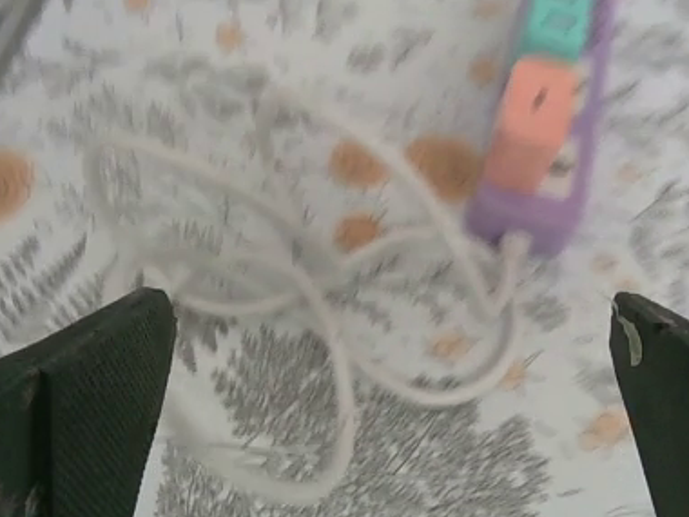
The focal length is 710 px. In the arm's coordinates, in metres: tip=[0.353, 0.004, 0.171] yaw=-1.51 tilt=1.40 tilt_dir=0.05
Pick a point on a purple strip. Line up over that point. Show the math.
Purple strip: pixel (532, 213)
Spot straight below the gripper: (358, 463)
Error right in the image ~ 0.072 m
Error up in the image ~ 0.103 m
Image right, in the arm's axes = (cos(yaw), sin(yaw)) = (cos(-1.51), sin(-1.51)) = (0.061, -0.998)
Image up, in the arm's axes = (-sin(yaw), cos(yaw)) = (0.998, 0.061)
Move = error right * image right + error up * image up = 0.072 * (0.061, -0.998) + 0.103 * (0.998, 0.061) = (0.107, -0.066) m
Target = tip + move = (0.353, 0.004) + (0.107, -0.066) = (0.460, -0.062) m
Length of the move = sqrt(0.107**2 + (-0.066)**2) = 0.126 m
Lined up to begin with (within 0.02 m)? 0.126 >= 0.02, so no
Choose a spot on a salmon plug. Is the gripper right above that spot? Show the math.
Salmon plug: pixel (535, 117)
Spot straight below the gripper: (358, 463)
Error right in the image ~ 0.065 m
Error up in the image ~ 0.122 m
Image right, in the arm's axes = (cos(yaw), sin(yaw)) = (cos(-1.51), sin(-1.51)) = (0.061, -0.998)
Image up, in the arm's axes = (-sin(yaw), cos(yaw)) = (0.998, 0.061)
Move = error right * image right + error up * image up = 0.065 * (0.061, -0.998) + 0.122 * (0.998, 0.061) = (0.126, -0.057) m
Target = tip + move = (0.353, 0.004) + (0.126, -0.057) = (0.479, -0.053) m
Length of the move = sqrt(0.126**2 + (-0.057)**2) = 0.138 m
Lined up (within 0.02 m)? 0.138 >= 0.02, so no
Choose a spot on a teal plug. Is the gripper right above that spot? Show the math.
Teal plug: pixel (557, 9)
Spot straight below the gripper: (358, 463)
Error right in the image ~ 0.079 m
Error up in the image ~ 0.178 m
Image right, in the arm's axes = (cos(yaw), sin(yaw)) = (cos(-1.51), sin(-1.51)) = (0.061, -0.998)
Image up, in the arm's axes = (-sin(yaw), cos(yaw)) = (0.998, 0.061)
Move = error right * image right + error up * image up = 0.079 * (0.061, -0.998) + 0.178 * (0.998, 0.061) = (0.182, -0.068) m
Target = tip + move = (0.353, 0.004) + (0.182, -0.068) = (0.535, -0.064) m
Length of the move = sqrt(0.182**2 + (-0.068)**2) = 0.194 m
Lined up (within 0.02 m)? 0.194 >= 0.02, so no
